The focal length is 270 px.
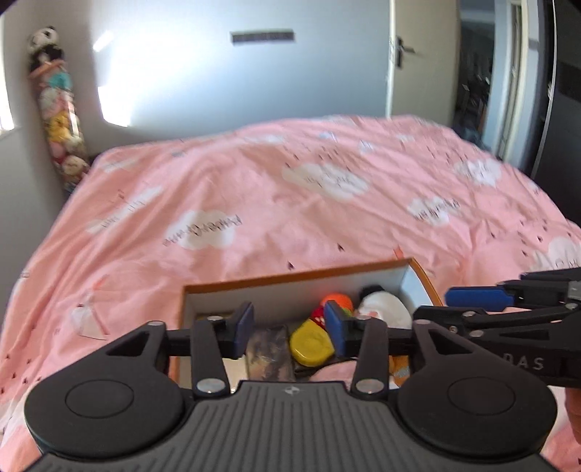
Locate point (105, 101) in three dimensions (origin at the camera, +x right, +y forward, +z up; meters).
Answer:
(-1.308, 1.382, 0.988)

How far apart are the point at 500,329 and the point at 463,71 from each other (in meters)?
5.08

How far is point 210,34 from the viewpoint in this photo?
52.61 inches

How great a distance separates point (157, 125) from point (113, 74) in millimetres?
545

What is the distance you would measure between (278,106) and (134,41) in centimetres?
117.0

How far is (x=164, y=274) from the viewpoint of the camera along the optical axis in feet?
1.39

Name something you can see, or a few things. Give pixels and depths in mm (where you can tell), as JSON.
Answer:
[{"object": "door", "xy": [418, 55], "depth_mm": 1559}, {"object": "orange-rimmed cardboard box", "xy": [291, 281], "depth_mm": 315}, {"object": "yellow toy", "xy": [311, 345], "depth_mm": 302}, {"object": "orange crochet toy", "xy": [338, 300]}]

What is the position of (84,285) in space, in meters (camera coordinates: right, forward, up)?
(-0.360, 0.366, -0.077)

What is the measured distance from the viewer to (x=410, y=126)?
3.516 ft

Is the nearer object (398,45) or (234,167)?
(234,167)

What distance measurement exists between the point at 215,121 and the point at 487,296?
75.16 inches

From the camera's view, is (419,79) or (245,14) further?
(419,79)

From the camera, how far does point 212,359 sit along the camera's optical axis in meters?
0.07

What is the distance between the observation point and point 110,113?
144.6cm

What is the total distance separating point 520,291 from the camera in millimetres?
134

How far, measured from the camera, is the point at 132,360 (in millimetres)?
62

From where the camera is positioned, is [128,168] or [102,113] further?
[102,113]

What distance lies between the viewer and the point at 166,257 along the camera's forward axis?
46.5cm
